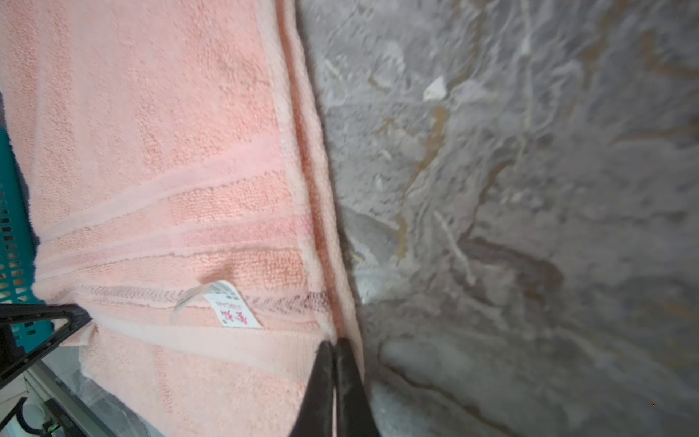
Out of pixel <61, 113> and pixel <261, 284>, closest to the camera is pixel <261, 284>.
The distance from the camera to pixel <144, 303> is 15 cm.
The photo places pixel <480, 215> at a depth of 7 cm.
